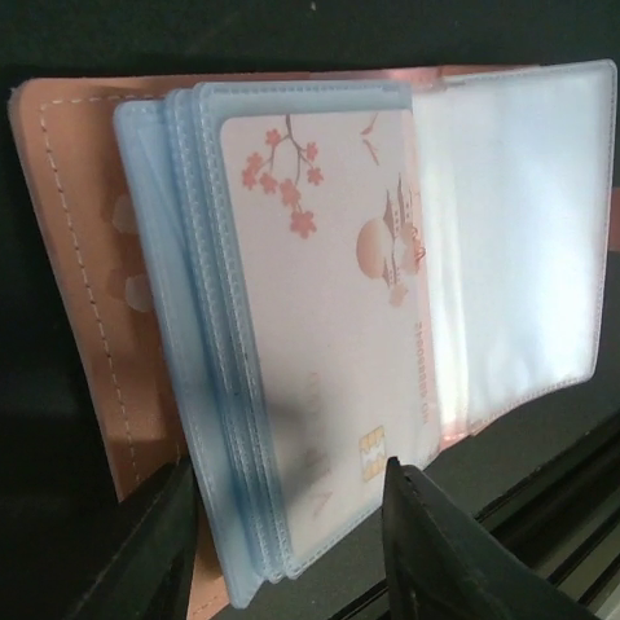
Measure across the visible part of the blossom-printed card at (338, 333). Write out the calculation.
Actual size ≈ 8.4 cm
Edges: (315, 114), (359, 521)
Size in the image = √((359 - 315)² + (521 - 114)²) = 409 px
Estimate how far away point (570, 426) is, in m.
0.208
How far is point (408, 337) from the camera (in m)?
0.114
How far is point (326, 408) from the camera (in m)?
0.099
